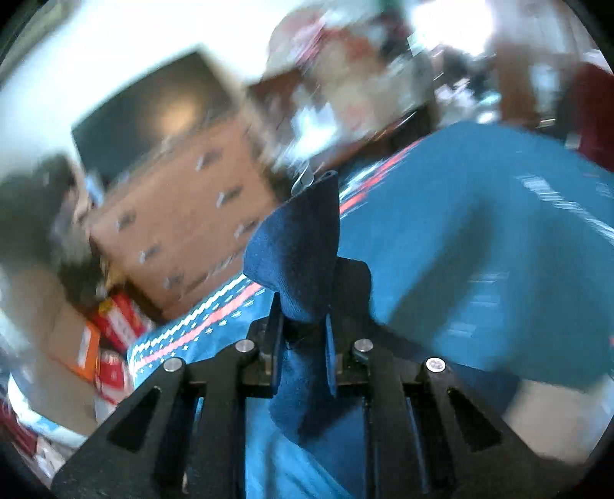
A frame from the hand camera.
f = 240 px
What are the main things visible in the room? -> Blue bedding, dark blue fabric, wooden dresser, dark screen, assorted clutter
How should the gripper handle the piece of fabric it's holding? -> Keep a firm pinch on it and lift slowly so it doesn't slip out or drag other things along.
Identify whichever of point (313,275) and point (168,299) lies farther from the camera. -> Point (168,299)
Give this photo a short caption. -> Gripper pinching dark blue fabric in a cluttered bedroom
